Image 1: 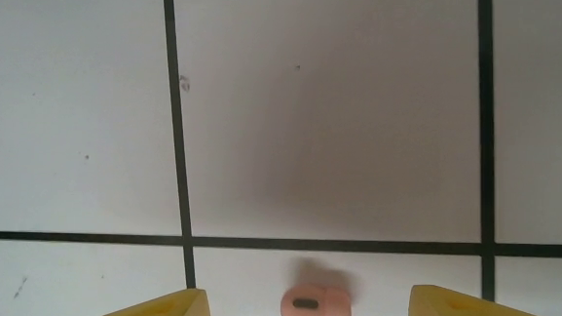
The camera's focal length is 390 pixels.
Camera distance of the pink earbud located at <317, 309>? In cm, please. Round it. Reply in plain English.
Maybe 12 centimetres.
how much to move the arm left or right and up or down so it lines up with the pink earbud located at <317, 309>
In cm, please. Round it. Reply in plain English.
0 centimetres right and 2 centimetres down.
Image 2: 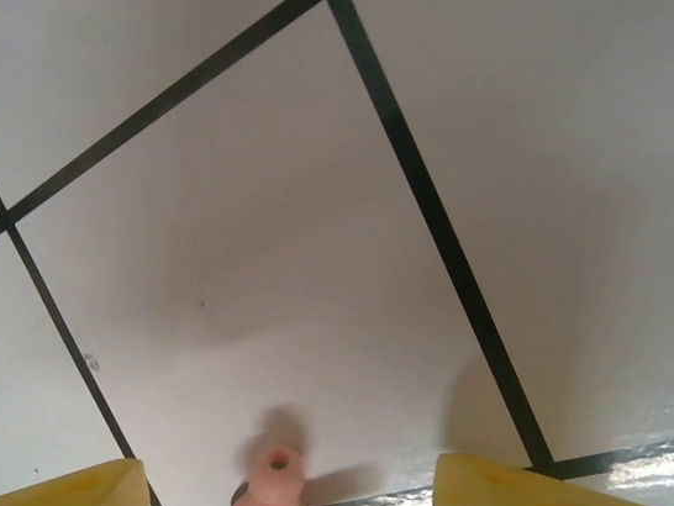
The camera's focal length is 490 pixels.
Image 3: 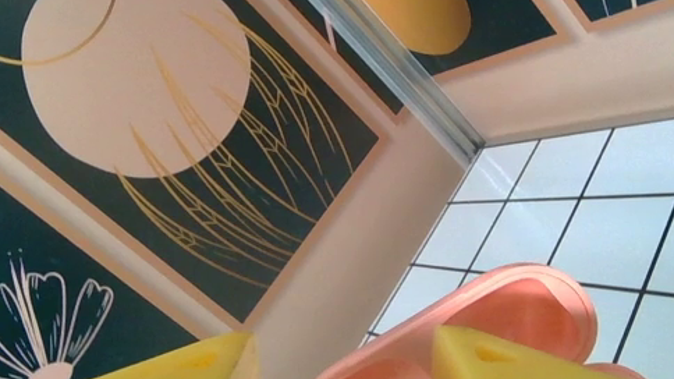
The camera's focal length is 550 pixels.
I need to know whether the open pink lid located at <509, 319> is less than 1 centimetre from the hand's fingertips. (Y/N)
N
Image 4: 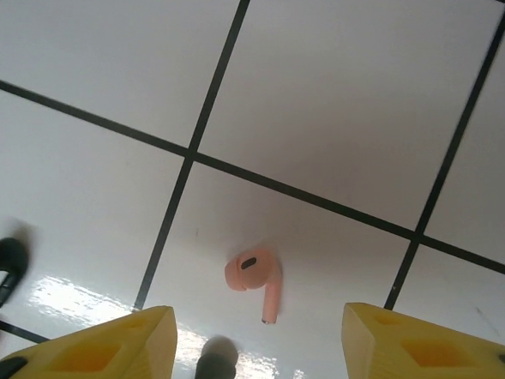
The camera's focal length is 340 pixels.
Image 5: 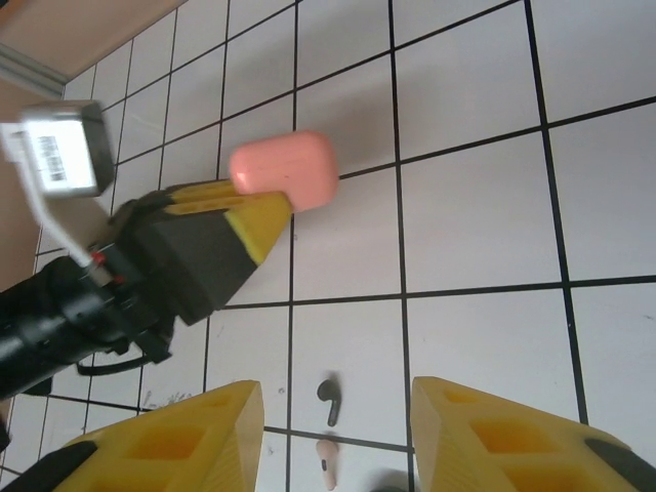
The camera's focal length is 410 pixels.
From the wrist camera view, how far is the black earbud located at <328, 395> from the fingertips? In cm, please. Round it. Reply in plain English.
It measures 21 centimetres.
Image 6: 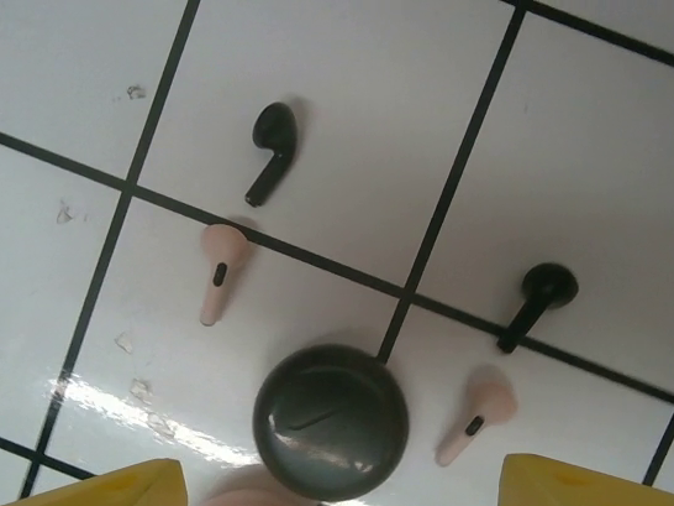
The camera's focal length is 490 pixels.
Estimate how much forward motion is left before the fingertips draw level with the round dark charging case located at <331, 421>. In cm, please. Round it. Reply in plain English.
5 centimetres from the fingertips.
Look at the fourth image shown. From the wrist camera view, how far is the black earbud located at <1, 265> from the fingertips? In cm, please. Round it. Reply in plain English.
The gap is 11 centimetres.
